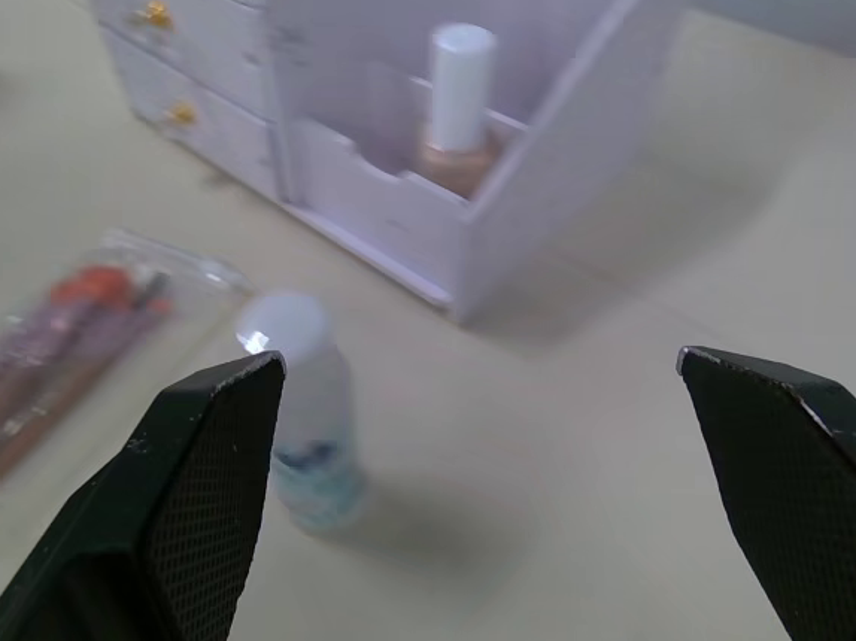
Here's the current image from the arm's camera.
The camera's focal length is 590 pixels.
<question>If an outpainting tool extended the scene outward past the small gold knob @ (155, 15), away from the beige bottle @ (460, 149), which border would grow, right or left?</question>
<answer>left</answer>
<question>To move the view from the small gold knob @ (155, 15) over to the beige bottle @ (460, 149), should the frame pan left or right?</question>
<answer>right</answer>
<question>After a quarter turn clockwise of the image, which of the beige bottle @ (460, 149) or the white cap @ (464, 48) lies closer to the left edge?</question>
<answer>the beige bottle</answer>
